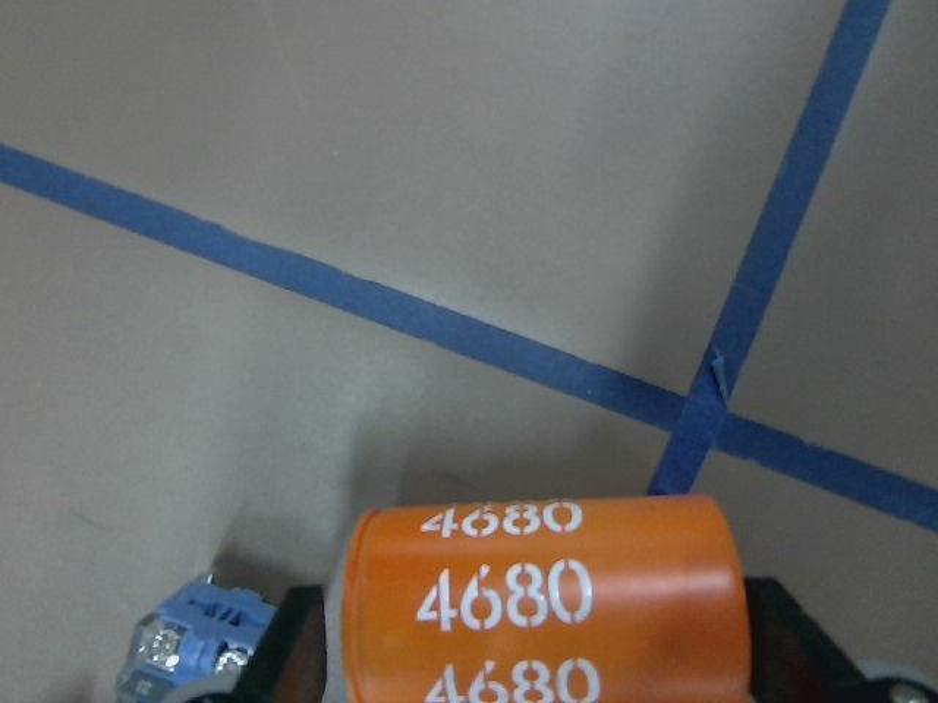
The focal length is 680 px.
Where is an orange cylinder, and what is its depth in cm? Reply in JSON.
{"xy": [545, 601], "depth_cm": 12.9}
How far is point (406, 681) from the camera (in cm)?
12.9
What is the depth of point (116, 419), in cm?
18.8
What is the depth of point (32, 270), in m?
0.188
